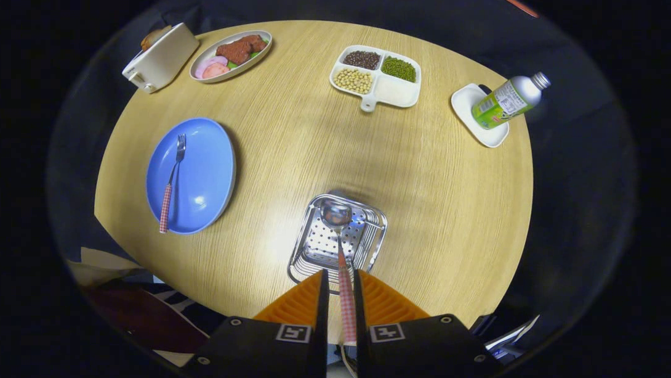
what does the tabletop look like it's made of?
light wood or wood-look laminate

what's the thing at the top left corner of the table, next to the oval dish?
It looks like a white toaster with some bread in it.

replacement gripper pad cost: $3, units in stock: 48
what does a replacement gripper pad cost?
A replacement gripper pad costs $3.

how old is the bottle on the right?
can't tell from the photo

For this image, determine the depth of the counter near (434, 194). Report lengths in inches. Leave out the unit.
10.6

